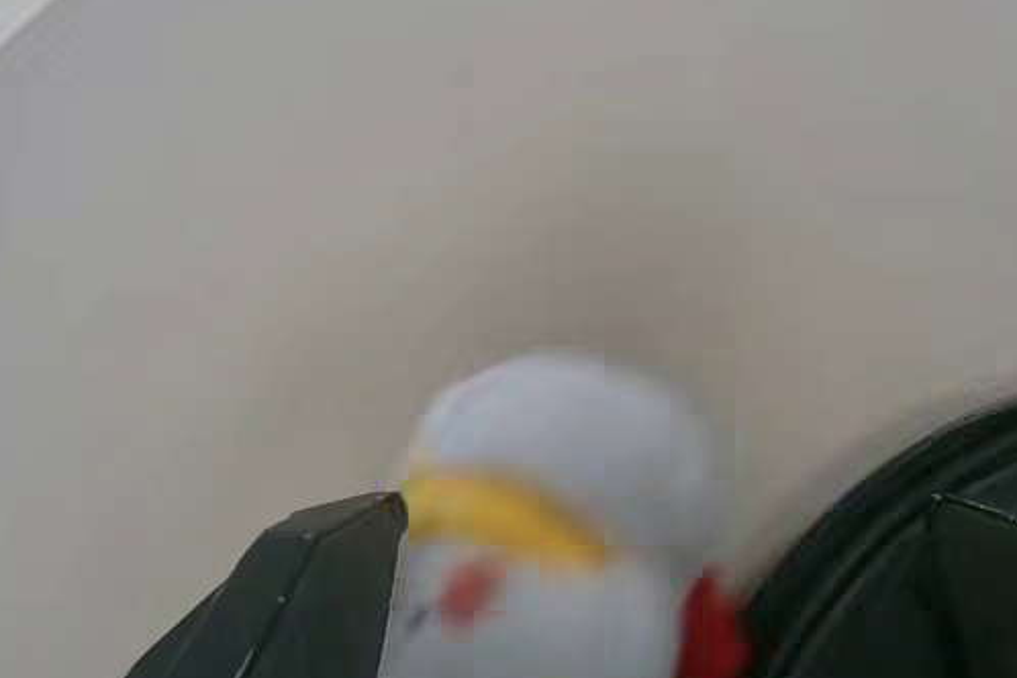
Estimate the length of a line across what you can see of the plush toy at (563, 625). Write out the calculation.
Real size ≈ 4.8 cm
Edge pixels: (396, 598), (746, 656)
Size in pixels = √((746 - 396)² + (656 - 598)²) = 355 px
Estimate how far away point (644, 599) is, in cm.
10.2
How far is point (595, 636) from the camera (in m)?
0.097
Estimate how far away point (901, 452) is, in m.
0.131
